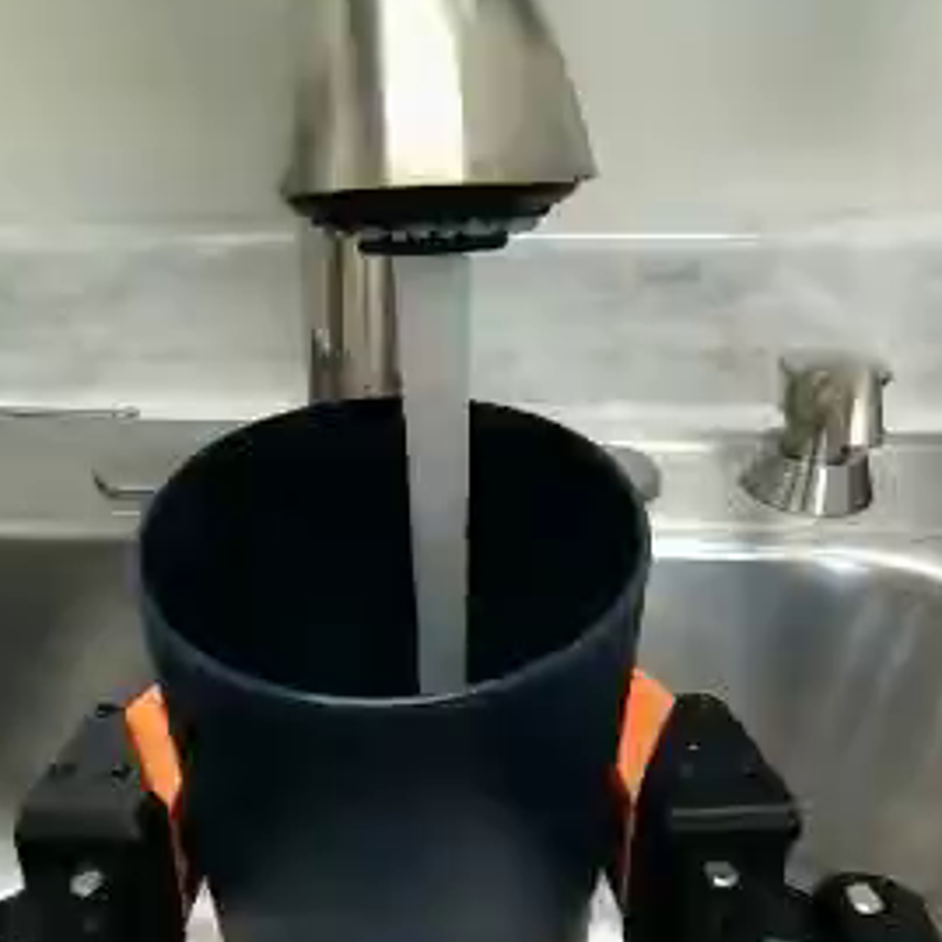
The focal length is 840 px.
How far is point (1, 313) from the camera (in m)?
0.456
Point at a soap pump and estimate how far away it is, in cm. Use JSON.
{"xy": [821, 428], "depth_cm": 34.7}
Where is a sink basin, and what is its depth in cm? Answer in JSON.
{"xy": [926, 800], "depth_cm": 33.5}
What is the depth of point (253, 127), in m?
0.417
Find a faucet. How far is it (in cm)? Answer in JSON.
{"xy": [435, 47], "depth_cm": 11.5}
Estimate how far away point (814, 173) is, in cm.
40.2
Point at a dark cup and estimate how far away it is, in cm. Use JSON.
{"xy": [383, 940], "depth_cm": 11.2}
